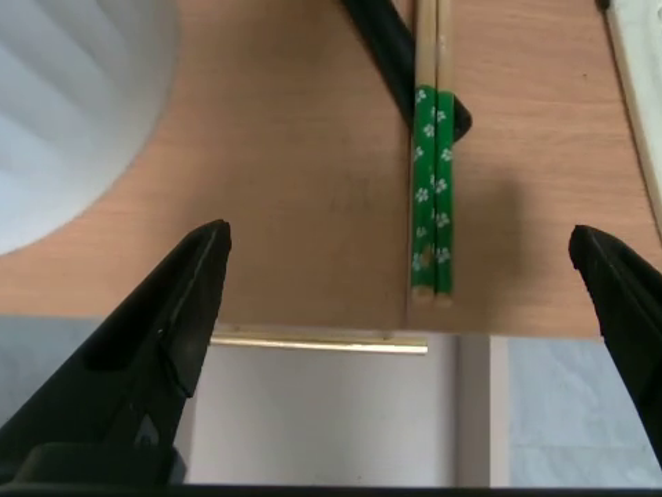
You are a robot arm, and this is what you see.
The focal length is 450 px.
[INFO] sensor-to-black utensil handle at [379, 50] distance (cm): 19
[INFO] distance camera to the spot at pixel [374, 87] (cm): 20
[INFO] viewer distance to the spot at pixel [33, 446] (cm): 7
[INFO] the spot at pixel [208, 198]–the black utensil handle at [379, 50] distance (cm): 10
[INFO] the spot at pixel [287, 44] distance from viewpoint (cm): 21
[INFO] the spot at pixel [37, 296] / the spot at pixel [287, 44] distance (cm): 14
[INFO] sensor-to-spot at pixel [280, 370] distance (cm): 56
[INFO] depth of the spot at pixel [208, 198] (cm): 19
